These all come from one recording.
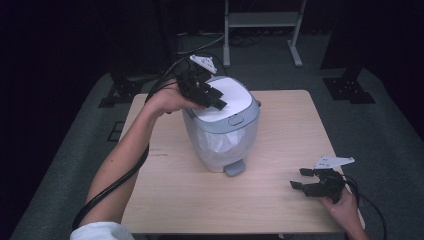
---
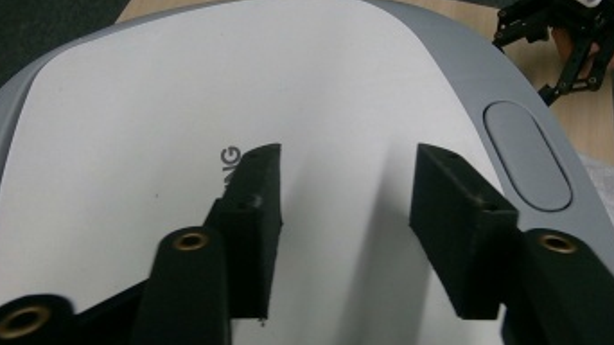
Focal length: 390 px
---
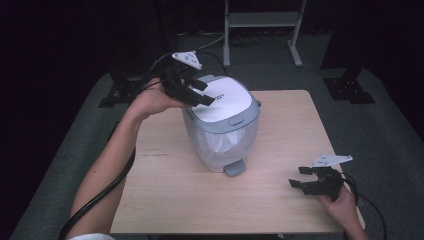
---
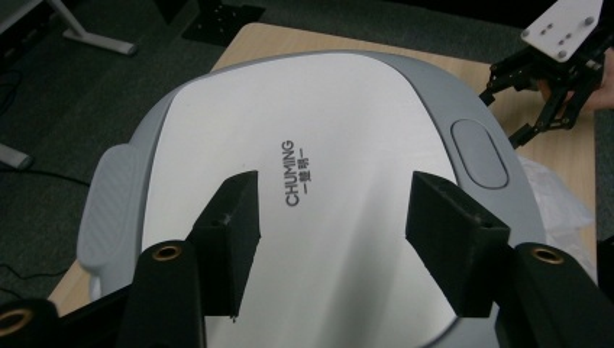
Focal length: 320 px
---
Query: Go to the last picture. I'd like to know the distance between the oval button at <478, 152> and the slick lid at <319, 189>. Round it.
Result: About 3 inches.
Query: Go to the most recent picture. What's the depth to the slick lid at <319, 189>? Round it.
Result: Approximately 6 inches.
